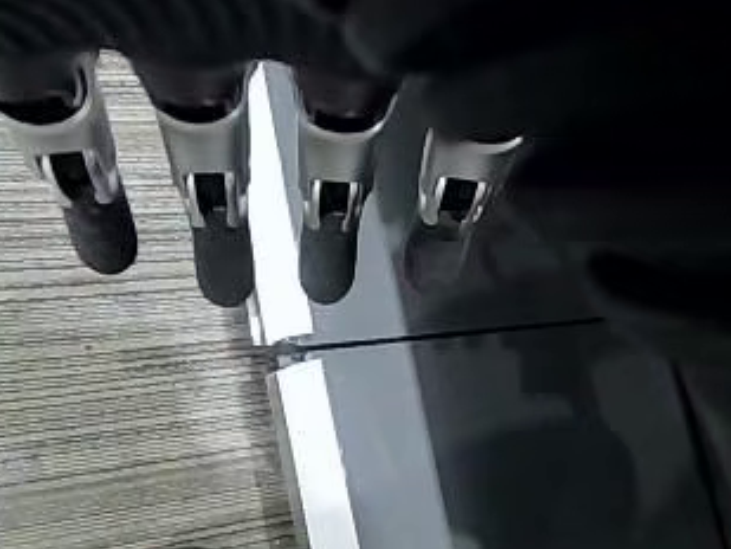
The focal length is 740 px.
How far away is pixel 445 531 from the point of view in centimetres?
47.3

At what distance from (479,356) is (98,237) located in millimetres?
396

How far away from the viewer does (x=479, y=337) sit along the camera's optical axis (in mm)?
530

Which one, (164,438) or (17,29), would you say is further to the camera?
(164,438)

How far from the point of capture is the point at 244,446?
595 millimetres

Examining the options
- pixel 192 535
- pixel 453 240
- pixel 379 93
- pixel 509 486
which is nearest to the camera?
pixel 379 93

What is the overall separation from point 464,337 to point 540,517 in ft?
0.443

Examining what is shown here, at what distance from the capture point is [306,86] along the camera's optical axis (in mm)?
138

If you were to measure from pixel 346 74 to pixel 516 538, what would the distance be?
0.456 meters

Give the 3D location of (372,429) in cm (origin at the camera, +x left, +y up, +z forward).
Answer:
(-0.5, -10.3, 48.1)

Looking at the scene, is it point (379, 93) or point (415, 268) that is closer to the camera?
point (379, 93)

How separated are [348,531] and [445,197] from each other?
0.338 m

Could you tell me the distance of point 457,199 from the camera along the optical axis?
15.7 centimetres

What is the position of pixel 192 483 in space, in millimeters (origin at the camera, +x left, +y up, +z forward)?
(139, -168, 572)

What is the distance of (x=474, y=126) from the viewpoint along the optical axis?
7.1 cm

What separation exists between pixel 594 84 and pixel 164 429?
1.847 ft

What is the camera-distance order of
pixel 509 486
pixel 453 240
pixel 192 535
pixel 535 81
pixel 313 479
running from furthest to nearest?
1. pixel 192 535
2. pixel 509 486
3. pixel 313 479
4. pixel 453 240
5. pixel 535 81

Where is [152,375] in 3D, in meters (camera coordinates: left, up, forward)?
(0.172, -0.081, 0.585)

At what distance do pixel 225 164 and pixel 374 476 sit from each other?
13.74 inches

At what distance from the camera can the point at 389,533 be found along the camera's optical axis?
0.460 meters

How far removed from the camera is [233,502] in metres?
0.580

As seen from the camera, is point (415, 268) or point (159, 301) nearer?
point (415, 268)

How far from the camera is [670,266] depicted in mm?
68
